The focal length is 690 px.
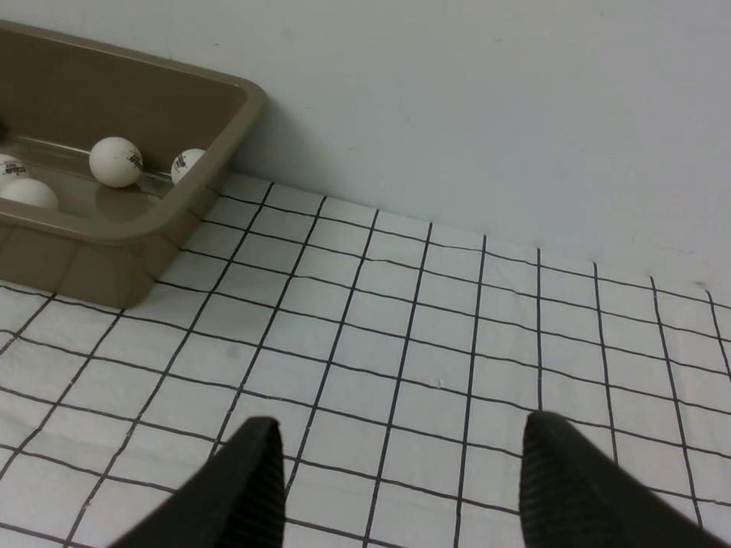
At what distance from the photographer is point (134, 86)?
1.831 ft

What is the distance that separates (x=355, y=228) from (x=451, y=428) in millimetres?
209

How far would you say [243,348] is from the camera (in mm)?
458

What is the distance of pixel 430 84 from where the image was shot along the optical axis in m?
0.524

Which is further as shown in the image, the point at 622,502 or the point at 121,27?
the point at 121,27

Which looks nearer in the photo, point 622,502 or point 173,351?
point 622,502

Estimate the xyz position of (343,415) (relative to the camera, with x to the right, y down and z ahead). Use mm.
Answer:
(-14, 88, 427)

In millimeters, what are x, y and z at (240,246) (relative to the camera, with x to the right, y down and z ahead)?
(-97, -21, 536)

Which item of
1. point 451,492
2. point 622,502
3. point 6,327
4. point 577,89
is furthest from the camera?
point 577,89

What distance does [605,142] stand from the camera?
52.3 centimetres

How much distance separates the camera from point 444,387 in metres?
0.455

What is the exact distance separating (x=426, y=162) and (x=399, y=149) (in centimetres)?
2.5

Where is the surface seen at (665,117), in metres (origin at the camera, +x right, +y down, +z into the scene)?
(0.218, -0.114, 0.502)

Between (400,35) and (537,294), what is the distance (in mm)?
224

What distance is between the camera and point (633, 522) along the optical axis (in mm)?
79

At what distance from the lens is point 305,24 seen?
518mm

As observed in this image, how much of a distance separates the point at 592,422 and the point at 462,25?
28.8cm

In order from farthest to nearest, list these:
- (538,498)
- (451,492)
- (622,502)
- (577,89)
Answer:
(577,89) → (451,492) → (538,498) → (622,502)

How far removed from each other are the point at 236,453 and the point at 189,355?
35.9cm

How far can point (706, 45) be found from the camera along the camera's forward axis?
0.465 m

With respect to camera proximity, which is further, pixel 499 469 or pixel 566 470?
pixel 499 469

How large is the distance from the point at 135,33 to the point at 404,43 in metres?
0.214

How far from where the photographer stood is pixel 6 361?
1.384 feet
